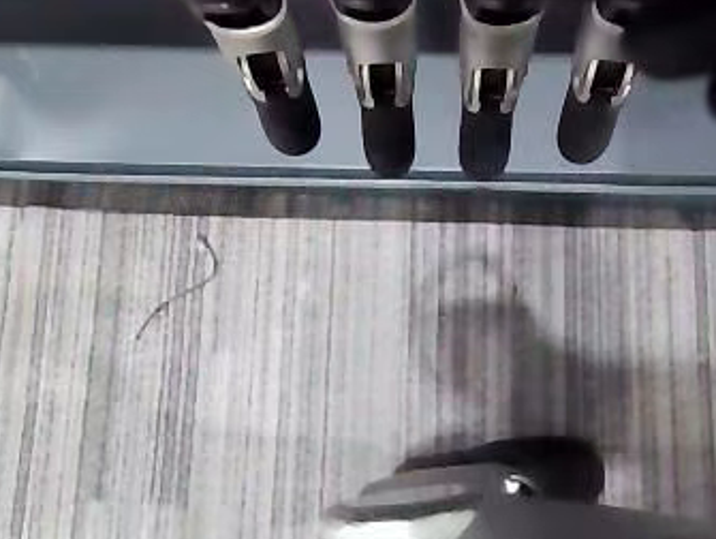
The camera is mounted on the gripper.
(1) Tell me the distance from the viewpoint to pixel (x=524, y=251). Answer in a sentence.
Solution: Its depth is about 56.6 centimeters.
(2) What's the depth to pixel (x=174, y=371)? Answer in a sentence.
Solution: It's about 59.9 centimeters away.
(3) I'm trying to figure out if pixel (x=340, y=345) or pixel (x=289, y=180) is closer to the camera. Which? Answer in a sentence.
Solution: Pixel (x=289, y=180) is in front.
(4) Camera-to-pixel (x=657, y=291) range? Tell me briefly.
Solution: Somewhere near 53.7 centimeters.
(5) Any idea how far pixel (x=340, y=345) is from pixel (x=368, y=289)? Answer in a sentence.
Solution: My estimate is 5.5 centimeters.
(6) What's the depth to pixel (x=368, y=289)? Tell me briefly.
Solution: Close to 58.4 centimeters.
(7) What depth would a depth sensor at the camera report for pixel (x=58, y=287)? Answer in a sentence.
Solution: I'd say 63.3 centimeters.
